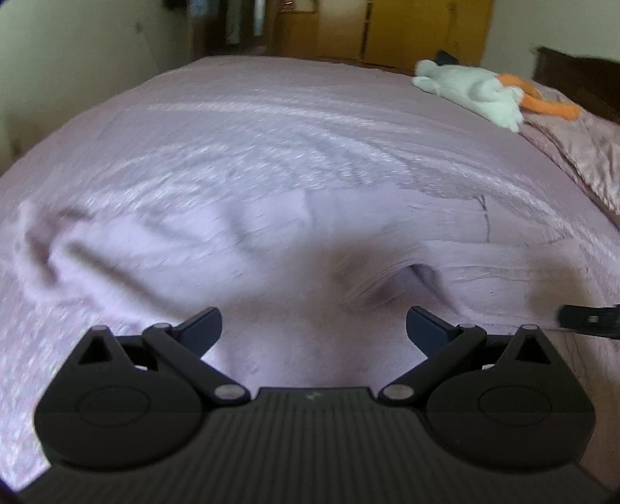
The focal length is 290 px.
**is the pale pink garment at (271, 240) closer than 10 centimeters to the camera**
no

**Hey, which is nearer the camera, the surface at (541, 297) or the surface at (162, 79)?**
the surface at (541, 297)

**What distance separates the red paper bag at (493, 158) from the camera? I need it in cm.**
can't see any red paper bag

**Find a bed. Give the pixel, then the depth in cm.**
(271, 116), 50.9 centimeters

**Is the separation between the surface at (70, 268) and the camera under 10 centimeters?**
no

